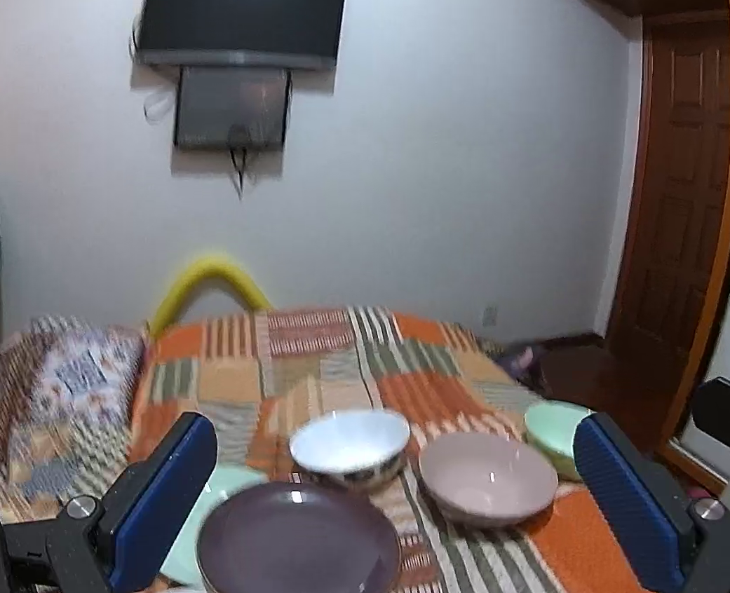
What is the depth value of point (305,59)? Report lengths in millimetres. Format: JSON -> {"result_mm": 1352}
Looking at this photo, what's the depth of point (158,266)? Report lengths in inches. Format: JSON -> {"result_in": 58.1}
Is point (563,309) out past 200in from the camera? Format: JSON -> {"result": false}
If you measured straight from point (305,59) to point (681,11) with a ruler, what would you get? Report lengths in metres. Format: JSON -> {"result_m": 2.001}
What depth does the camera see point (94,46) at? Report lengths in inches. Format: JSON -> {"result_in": 44.5}
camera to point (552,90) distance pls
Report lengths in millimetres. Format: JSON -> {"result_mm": 1786}
